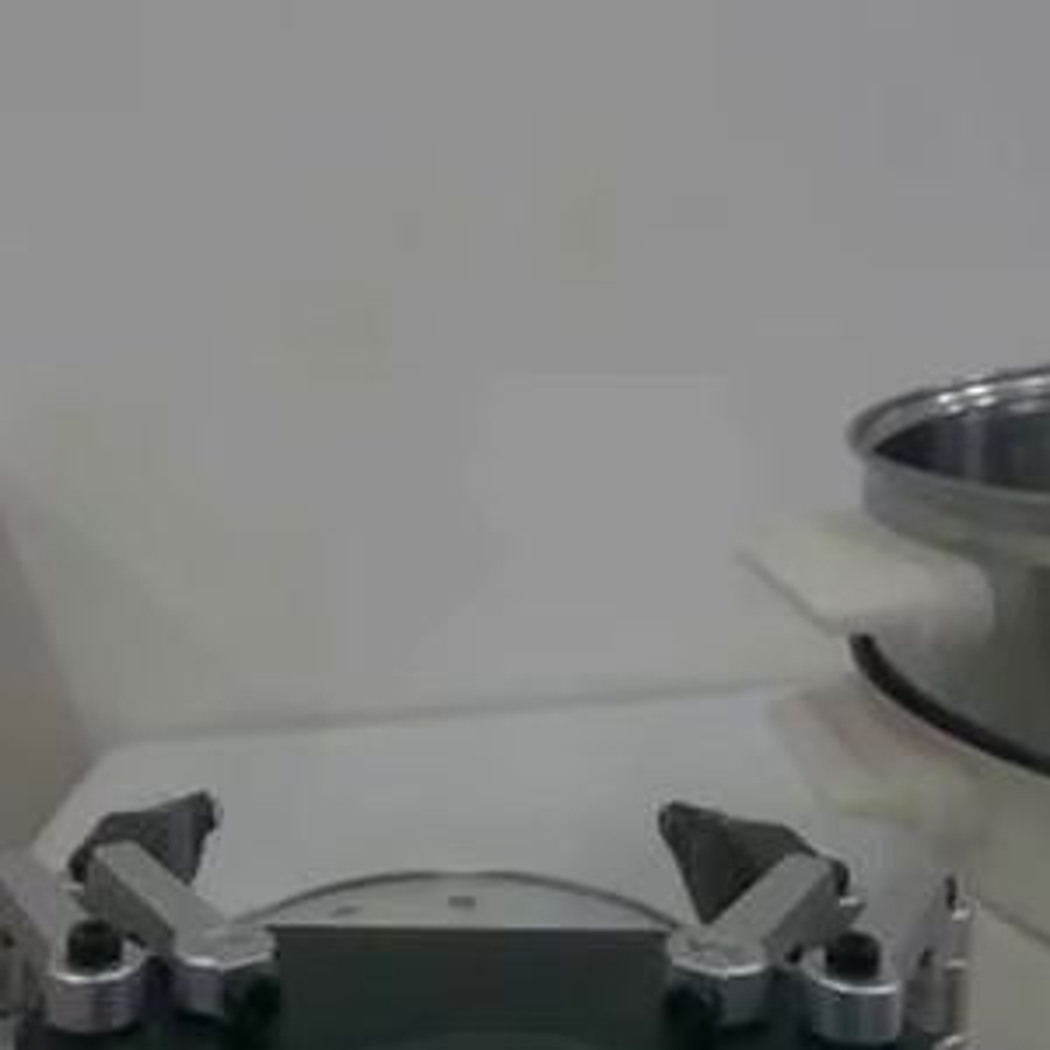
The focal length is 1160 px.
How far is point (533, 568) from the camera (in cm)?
72.9
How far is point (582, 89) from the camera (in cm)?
67.0
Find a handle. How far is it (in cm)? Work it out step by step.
Pixel: (862, 579)
Edge pixels: (753, 570), (984, 579)
Size in pixels = √((984 − 753)² + (579 − 570)²) = 231 px
True size ≈ 6.9 cm
Distance from the camera = focal length × true size / size in pixels = 1160 × 6.9 / 231 = 34.6 cm
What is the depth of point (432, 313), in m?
0.70
